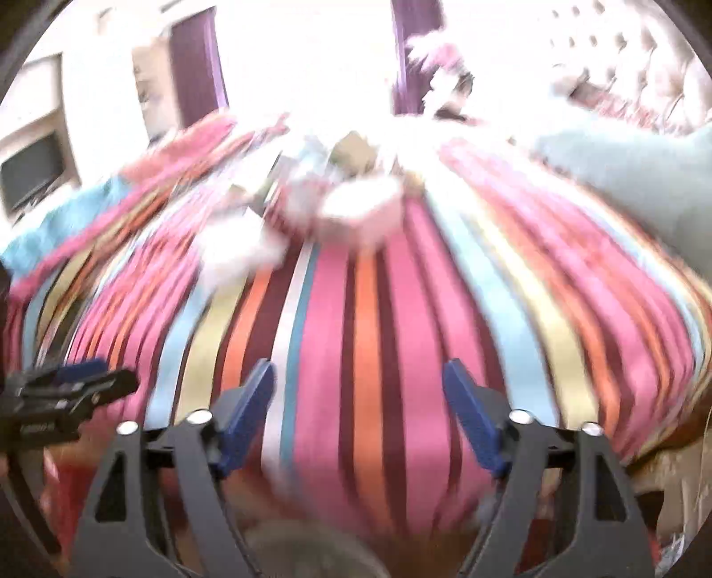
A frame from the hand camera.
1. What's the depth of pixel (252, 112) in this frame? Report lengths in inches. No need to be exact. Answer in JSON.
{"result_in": 38}
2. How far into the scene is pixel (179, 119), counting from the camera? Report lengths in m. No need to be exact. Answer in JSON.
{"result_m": 2.03}
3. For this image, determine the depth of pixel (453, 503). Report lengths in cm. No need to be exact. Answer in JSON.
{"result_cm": 11}
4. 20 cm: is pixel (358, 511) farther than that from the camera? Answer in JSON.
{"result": false}
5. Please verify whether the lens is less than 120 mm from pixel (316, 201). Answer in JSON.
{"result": false}
